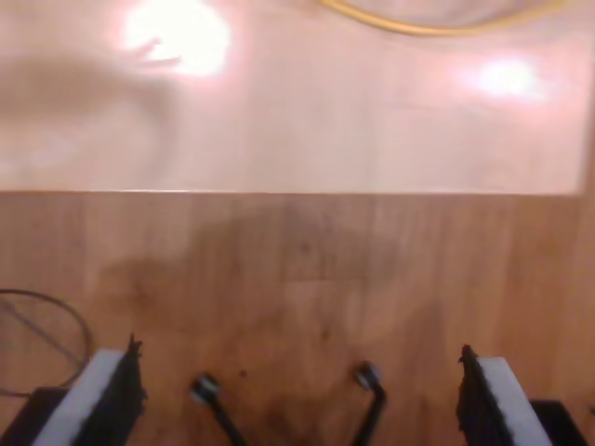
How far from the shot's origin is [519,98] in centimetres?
31.2

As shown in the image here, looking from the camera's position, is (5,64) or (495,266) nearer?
(5,64)

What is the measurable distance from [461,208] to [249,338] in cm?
13.9

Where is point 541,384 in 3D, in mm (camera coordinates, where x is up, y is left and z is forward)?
(-110, -159, 383)

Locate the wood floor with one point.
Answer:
[297, 280]

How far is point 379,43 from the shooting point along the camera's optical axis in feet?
0.933

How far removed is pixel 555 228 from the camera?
34.8 cm

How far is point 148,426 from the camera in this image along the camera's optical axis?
0.302 metres

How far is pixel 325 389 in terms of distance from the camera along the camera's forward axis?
0.332m

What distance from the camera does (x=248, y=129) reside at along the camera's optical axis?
11.12 inches

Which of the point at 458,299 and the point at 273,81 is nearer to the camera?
the point at 273,81

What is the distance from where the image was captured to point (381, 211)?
0.310m

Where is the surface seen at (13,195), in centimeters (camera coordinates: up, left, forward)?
(1.1, 13.0, 25.6)

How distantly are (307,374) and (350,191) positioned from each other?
10.9cm

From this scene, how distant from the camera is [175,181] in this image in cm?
27.9

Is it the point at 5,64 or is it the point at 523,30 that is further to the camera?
the point at 523,30

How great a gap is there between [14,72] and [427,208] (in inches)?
8.41

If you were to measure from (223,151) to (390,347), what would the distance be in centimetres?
15.2
